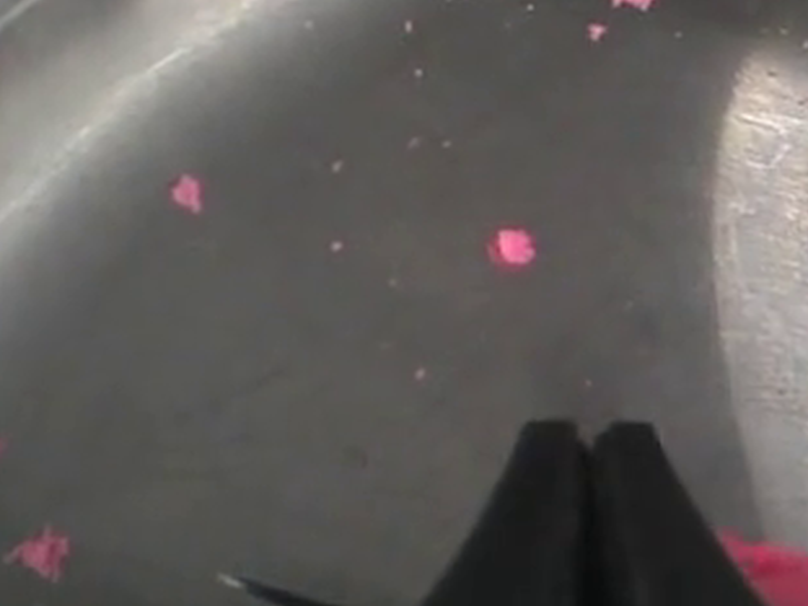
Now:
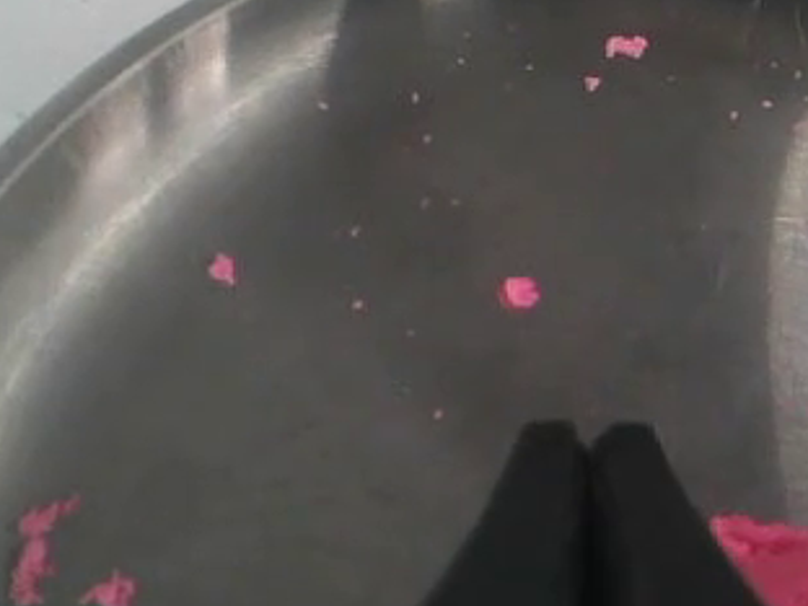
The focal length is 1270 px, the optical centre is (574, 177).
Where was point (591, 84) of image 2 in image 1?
[595, 32]
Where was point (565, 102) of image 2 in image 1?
[568, 49]
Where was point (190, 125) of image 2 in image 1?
[160, 28]
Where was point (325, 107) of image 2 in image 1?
[310, 26]
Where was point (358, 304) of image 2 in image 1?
[337, 245]
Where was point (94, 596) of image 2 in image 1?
[21, 554]
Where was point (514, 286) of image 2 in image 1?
[507, 240]
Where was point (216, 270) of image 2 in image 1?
[180, 193]
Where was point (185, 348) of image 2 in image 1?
[141, 277]
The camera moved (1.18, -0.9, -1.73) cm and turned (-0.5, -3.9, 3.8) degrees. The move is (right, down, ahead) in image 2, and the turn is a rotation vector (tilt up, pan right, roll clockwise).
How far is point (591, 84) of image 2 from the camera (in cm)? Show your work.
Same point in image 1: (595, 32)
Lens distortion: small
Corrected for the turn = (595, 32) rotated by (0.5, 3.9, -3.8) degrees = (672, 16)
Disparity in x = 672 − 591 = 81 px
Pixels from centre = 672 − 574 = 98 px
Depth = (focal length × move right − pixels from centre × move ahead) ÷ disparity = (1270 × 1.18 − 98 × (-1.73)) ÷ 81 = (1498.6 − (-169.54)) ÷ 81 = 1668.14 ÷ 81 = 20.6 cm
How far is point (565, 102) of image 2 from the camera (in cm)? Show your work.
Same point in image 1: (568, 49)
Lens distortion: small
Corrected for the turn = (568, 49) rotated by (0.5, 3.9, -3.8) degrees = (646, 35)
Disparity in x = 646 − 565 = 81 px
Pixels from centre = 646 − 574 = 72 px
Depth = (focal length × move right − pixels from centre × move ahead) ÷ disparity = (1270 × 1.18 − 72 × (-1.73)) ÷ 81 = (1498.6 − (-124.56)) ÷ 81 = 1623.16 ÷ 81 = 20.0 cm
